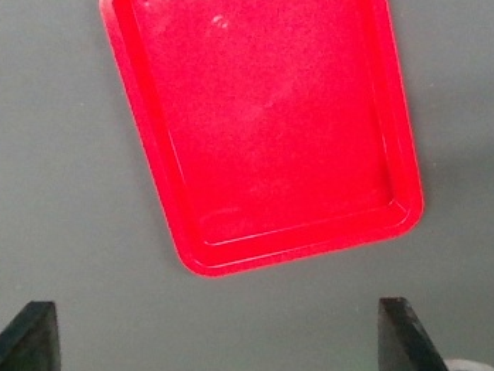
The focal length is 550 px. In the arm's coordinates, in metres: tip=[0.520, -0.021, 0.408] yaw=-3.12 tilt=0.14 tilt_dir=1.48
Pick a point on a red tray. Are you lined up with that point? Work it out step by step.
Red tray: at (265, 94)
Spot straight below the gripper: (251, 97)
Error right in the picture ≈ 0.015 m
Error up in the picture ≈ 0.004 m
Picture right, in the arm's axes = (cos(yaw), sin(yaw)) = (cos(-3.12), sin(-3.12)) = (-1.000, -0.022)
Picture up, in the arm's axes = (-sin(yaw), cos(yaw)) = (0.022, -1.000)
Move = error right × picture right + error up × picture up = 0.015 × (-1.000, -0.022) + 0.004 × (0.022, -1.000) = (-0.015, -0.004) m
Target = tip + move = (0.520, -0.021) + (-0.015, -0.004) = (0.505, -0.025) m
Distance to move = √((-0.015)² + (-0.004)²) = 0.016 m
Lined up (within 0.02 m)? 0.016 < 0.02, so yes
